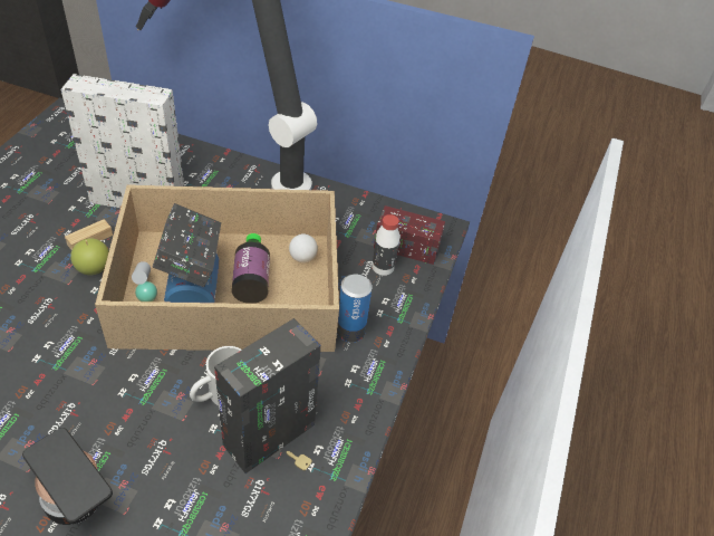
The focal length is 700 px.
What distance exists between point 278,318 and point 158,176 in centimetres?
42.2

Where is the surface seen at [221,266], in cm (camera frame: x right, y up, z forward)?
(-26.7, 0.3, 137.7)

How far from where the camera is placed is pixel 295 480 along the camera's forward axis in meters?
1.091

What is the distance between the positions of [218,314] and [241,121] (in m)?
0.832

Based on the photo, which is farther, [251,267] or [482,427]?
[482,427]

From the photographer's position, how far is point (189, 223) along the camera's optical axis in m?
1.251

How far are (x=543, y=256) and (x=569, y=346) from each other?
156.3cm

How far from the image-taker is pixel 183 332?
3.944ft

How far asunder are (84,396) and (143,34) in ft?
3.346

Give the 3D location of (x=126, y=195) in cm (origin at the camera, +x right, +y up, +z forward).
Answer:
(-43.7, 13.6, 132.1)

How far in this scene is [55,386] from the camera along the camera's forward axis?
116.5 centimetres

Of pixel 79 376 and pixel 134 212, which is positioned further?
pixel 134 212

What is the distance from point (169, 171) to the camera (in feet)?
4.501

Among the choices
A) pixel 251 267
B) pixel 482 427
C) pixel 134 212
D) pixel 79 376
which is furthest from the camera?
pixel 482 427

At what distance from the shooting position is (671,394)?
2131mm

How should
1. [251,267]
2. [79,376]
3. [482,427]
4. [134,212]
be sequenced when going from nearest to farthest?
[79,376]
[251,267]
[134,212]
[482,427]

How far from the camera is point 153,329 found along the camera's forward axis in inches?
47.00

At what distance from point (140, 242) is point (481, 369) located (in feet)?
3.764

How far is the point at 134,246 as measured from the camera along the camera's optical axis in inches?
54.40

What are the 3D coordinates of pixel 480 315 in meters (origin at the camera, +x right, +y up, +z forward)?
(0.394, -0.152, 2.277)

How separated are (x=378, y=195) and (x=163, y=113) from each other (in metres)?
0.510

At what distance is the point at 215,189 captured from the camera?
4.444 feet
